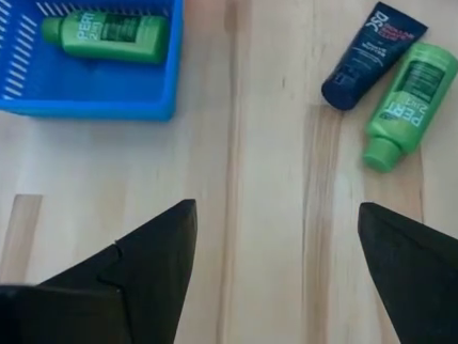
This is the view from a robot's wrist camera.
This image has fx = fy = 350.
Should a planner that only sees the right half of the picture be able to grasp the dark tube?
Yes.
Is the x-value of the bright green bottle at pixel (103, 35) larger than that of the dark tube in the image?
No.
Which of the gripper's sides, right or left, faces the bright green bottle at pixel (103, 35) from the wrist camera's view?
Left.
